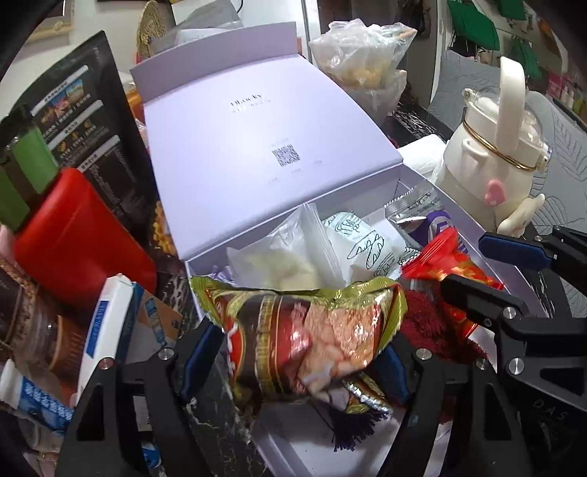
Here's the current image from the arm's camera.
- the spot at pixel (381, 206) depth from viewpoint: 9.1 inches.
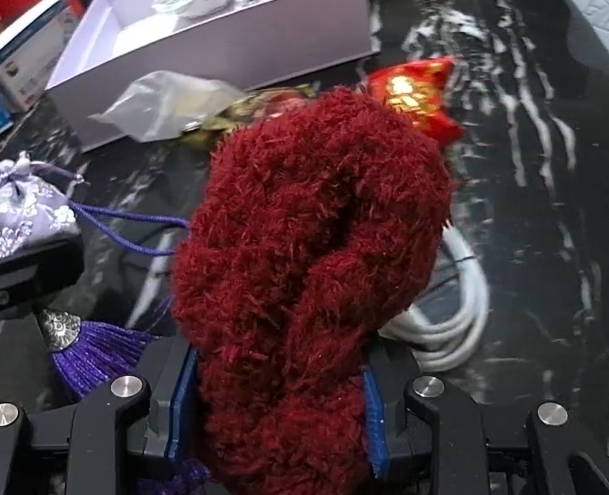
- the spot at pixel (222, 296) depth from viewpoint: 3.4 inches.
